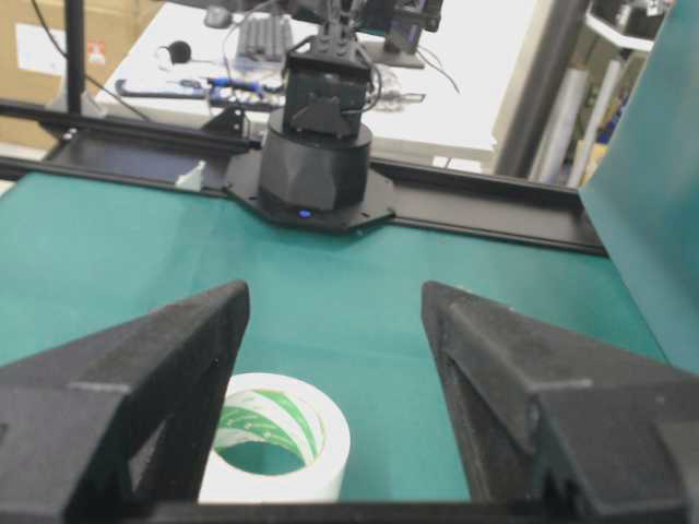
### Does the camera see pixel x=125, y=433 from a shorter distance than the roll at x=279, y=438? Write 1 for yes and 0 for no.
1

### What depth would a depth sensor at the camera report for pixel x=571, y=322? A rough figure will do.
737 millimetres.

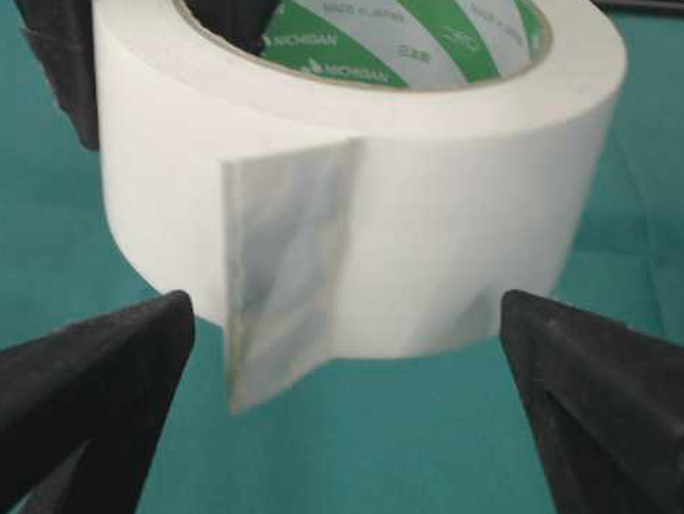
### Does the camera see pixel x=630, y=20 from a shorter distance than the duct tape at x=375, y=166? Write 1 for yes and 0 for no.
0

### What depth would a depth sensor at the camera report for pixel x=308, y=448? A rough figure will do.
388 millimetres.

